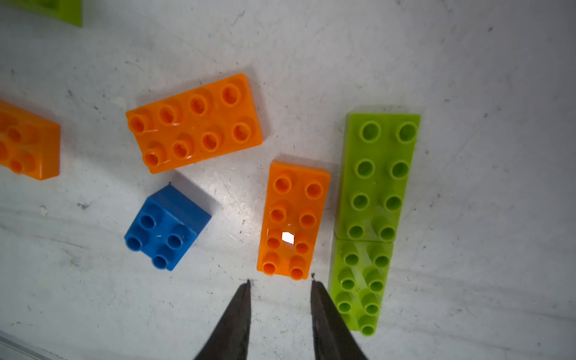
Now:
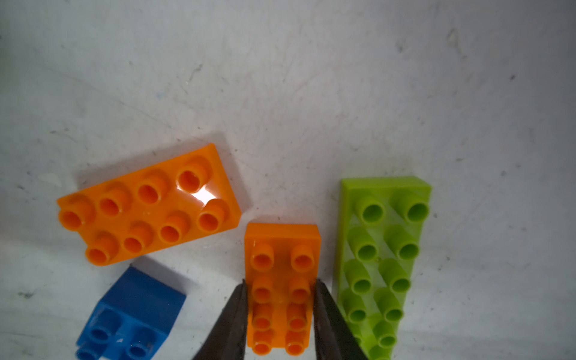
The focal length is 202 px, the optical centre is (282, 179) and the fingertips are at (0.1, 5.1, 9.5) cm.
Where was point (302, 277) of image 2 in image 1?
[311, 204]
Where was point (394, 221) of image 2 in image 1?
[388, 142]
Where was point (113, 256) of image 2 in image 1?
[164, 161]
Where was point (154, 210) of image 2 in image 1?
[198, 124]
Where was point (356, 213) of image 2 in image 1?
[356, 134]
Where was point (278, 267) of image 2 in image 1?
[293, 193]
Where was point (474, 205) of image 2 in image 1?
[460, 143]
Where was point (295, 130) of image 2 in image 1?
[312, 67]
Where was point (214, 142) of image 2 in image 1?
[248, 75]
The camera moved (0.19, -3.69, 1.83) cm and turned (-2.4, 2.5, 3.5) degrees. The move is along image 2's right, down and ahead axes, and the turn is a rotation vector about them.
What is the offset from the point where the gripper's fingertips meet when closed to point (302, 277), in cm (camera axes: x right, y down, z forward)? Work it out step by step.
Same point in image 1: (311, 204)
Lens distortion: small
With the camera's turn undone = (311, 204) rotated by (2.4, -2.5, -3.5) degrees = (303, 194)
Parallax in y = 194 − 277 = -83 px
Pixels from centre = 194 − 179 = 15 px
Depth = (focal length × move down − pixels from centre × move ahead) ÷ parallax = (202 × (-3.69) − 15 × 1.83) ÷ (-83) = (-745.38 − 27.45) ÷ (-83) = -772.83 ÷ (-83) = 9.3 cm
Right of the camera ≈ 0.9 cm
Down from the camera ≈ 4.2 cm
From the fingertips = (right, down, depth) − fingertips = (0.9, 4.2, 9.3) − (0.1, 5.1, 9.5) = (0.8, -0.9, -0.2) cm
Would closing now pinch that exact spot? yes
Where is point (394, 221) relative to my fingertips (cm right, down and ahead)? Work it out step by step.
Same point in image 1: (388, 142)
Lens distortion: small
With the camera's turn undone = (388, 142) rotated by (2.4, -2.5, -3.5) degrees = (375, 128)
Parallax in y = 128 − 221 = -93 px
Pixels from centre = 128 − 179 = -51 px
Depth = (focal length × move down − pixels from centre × move ahead) ÷ parallax = (202 × (-3.69) − (-51) × 1.83) ÷ (-93) = (-745.38 − (-93.33)) ÷ (-93) = -652.05 ÷ (-93) = 7.0 cm
Right of the camera ≈ 3.9 cm
Down from the camera ≈ 1.3 cm
From the fingertips = (right, down, depth) − fingertips = (3.9, 1.3, 7.0) − (0.1, 5.1, 9.5) = (3.8, -3.8, -2.5) cm
Would closing now pinch that exact spot? no
